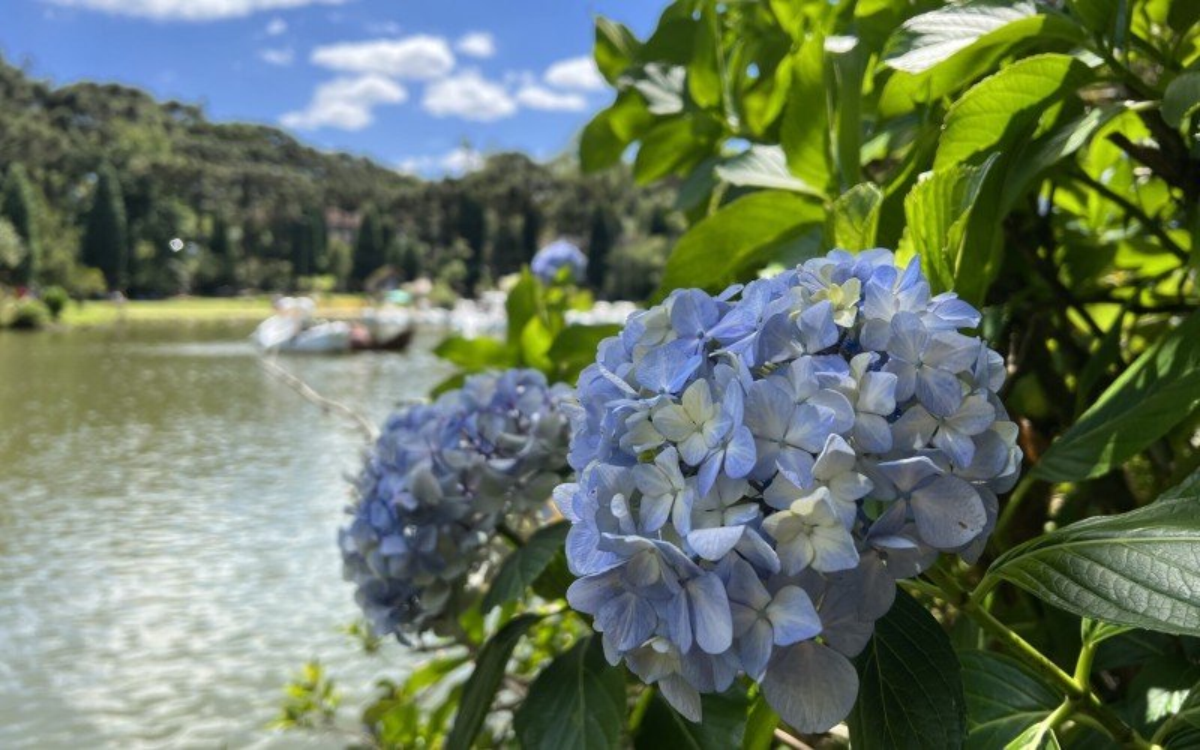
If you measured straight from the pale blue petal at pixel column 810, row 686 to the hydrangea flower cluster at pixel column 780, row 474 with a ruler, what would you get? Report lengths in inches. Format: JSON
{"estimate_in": 3.3}

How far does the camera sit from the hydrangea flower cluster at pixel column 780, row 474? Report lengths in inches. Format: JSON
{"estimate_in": 22.7}

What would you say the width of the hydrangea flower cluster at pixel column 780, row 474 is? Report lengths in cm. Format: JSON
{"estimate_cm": 19.4}

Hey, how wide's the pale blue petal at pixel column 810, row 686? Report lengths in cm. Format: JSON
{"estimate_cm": 3.3}

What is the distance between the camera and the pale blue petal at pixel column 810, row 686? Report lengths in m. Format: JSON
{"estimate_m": 0.577}

